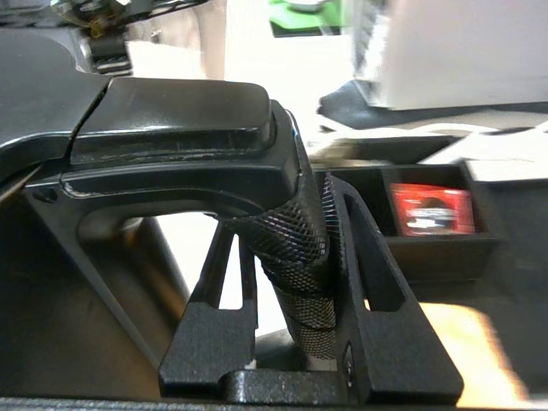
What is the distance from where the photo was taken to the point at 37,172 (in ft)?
0.254

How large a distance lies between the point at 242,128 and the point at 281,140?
1.1 cm

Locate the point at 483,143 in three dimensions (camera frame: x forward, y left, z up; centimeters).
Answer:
(50.0, -27.8, 8.2)

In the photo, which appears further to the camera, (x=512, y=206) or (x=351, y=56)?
(x=351, y=56)

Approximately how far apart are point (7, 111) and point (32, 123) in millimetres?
12

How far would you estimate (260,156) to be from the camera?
8.1 cm

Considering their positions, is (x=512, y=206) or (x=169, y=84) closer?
(x=169, y=84)

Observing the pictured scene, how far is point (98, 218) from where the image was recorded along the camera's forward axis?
0.086 meters

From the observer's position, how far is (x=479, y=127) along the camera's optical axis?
530mm

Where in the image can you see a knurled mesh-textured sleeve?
(294, 246)

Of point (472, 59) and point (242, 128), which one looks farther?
point (472, 59)

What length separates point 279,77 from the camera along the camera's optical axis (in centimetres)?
79.0

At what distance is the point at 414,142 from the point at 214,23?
4.135 feet

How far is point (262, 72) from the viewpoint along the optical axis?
32.18 inches

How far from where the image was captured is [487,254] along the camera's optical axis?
0.340 metres

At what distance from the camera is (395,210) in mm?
355

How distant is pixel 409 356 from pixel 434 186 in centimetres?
34.9

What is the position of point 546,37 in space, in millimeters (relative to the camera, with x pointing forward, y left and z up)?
(516, -372, 229)
